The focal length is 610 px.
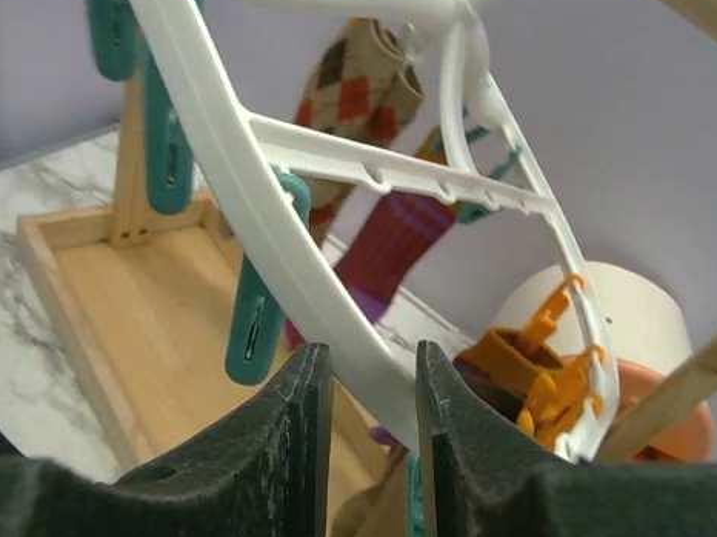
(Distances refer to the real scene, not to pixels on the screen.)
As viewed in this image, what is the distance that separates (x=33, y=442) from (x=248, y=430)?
0.57 meters

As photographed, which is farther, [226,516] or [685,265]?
[685,265]

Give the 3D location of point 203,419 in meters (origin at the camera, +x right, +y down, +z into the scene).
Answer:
(-0.160, 0.157, 0.634)

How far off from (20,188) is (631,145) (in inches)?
28.67

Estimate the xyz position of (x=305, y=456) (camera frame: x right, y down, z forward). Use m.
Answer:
(-0.009, 0.032, 0.102)

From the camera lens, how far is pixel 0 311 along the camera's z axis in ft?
2.12

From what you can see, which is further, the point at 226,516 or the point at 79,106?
the point at 79,106

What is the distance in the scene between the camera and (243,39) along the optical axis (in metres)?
0.85

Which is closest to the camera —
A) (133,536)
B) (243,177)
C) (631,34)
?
(133,536)

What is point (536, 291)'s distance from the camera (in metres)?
0.68

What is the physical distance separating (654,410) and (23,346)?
23.57 inches

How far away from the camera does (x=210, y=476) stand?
2.75 inches

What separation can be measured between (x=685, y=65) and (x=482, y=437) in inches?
24.56

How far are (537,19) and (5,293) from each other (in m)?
0.64

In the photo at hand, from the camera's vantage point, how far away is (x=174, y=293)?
73.3 cm

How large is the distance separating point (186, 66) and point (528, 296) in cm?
60.3

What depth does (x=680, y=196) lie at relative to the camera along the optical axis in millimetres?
638

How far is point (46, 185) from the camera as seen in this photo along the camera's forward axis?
2.589 ft

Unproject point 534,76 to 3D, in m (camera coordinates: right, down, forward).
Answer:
(0.196, -0.214, 0.661)

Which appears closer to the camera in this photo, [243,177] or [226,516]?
[226,516]

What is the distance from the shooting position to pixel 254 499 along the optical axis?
70mm

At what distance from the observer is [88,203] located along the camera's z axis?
793 millimetres

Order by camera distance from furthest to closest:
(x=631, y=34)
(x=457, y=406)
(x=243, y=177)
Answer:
1. (x=631, y=34)
2. (x=243, y=177)
3. (x=457, y=406)
